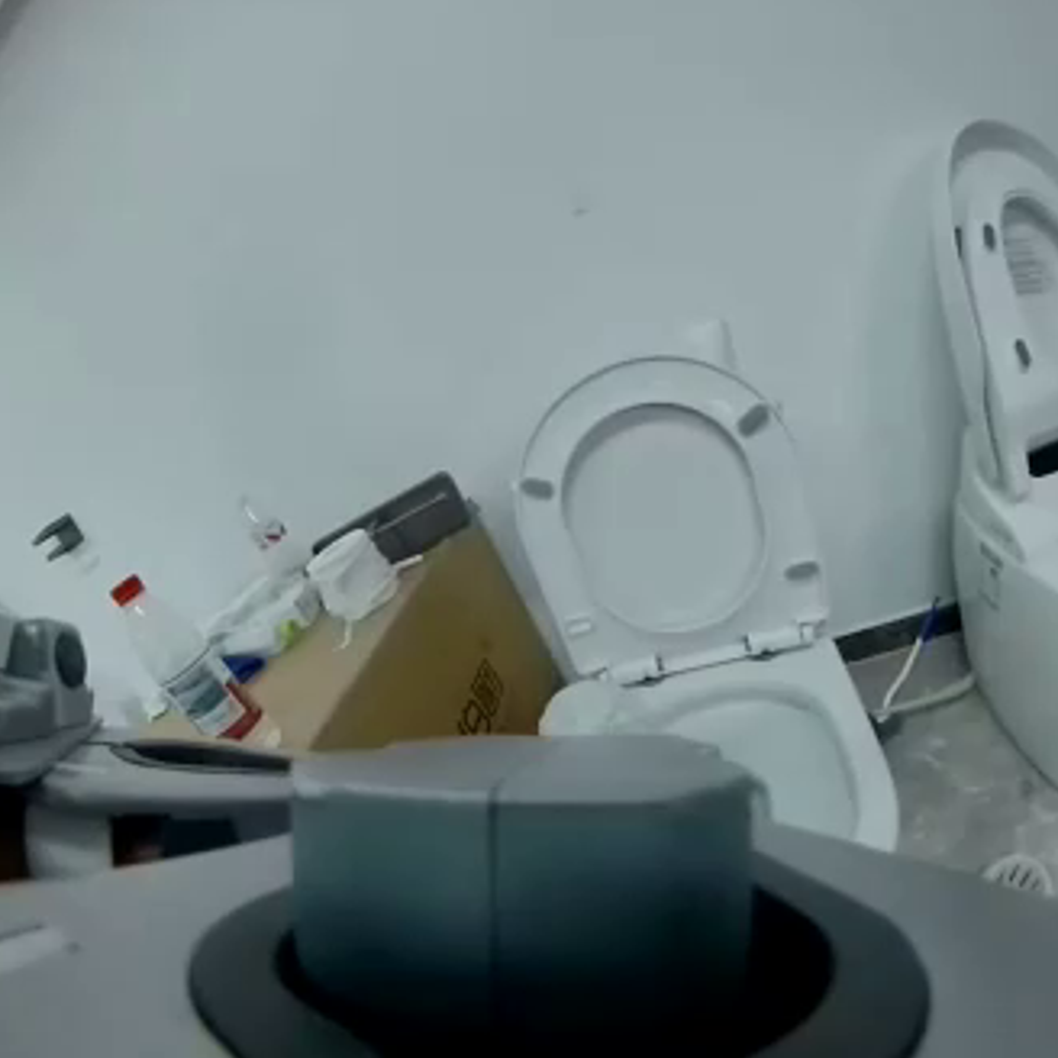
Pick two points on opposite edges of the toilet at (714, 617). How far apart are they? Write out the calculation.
True size ~ 34.8 cm
Edge pixels: (574, 659), (824, 585)
Apparent size = sqrt((824 - 574)**2 + (659 - 585)**2) = 261 px
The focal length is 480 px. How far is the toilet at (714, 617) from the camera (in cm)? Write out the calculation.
Depth = focal length * true size / apparent size = 480 * 34.8 / 261 = 64.0 cm
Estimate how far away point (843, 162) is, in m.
0.562
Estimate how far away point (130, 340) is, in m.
0.785
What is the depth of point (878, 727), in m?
0.832
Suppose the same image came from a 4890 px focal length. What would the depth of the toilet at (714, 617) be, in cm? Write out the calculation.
Depth = focal length * true size / apparent size = 4890 * 34.8 / 261 = 652.0 cm
